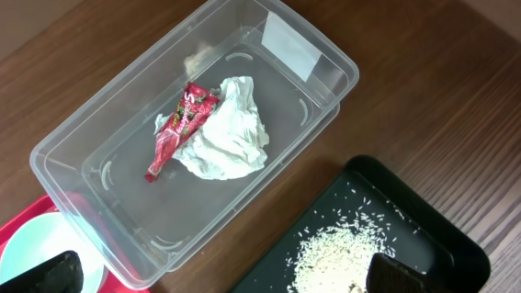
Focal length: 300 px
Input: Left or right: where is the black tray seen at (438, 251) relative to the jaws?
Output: Hmm, right.
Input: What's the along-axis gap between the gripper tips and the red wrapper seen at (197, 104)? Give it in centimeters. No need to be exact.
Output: Approx. 30 cm.
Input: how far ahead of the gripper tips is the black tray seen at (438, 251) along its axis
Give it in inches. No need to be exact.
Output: Around 8 in forward.
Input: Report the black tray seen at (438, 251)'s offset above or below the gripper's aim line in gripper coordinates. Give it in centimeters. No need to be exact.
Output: Move the gripper 18 cm down.
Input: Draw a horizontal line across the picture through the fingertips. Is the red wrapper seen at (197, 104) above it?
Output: Yes.
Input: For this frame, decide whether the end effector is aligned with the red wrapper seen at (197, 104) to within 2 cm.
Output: no
